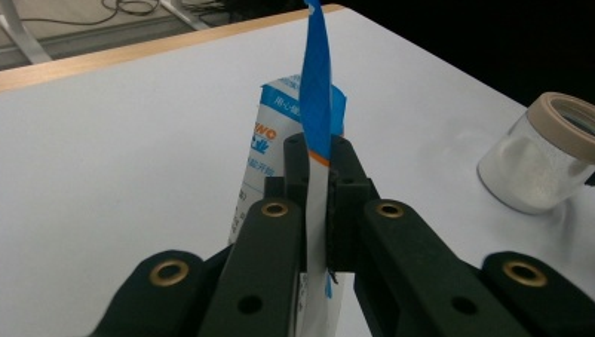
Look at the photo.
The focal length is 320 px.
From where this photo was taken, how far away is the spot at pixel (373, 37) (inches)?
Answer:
Roughly 20.8 in from the viewpoint.
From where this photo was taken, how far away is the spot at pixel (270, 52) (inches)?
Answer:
Roughly 16.4 in from the viewpoint.
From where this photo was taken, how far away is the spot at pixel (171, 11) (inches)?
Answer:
Roughly 71.2 in from the viewpoint.
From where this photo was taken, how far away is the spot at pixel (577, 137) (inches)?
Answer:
Roughly 10.2 in from the viewpoint.
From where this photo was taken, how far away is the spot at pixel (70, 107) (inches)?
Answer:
Roughly 10.8 in from the viewpoint.
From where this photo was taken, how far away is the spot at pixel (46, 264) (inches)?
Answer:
Roughly 7.3 in from the viewpoint.
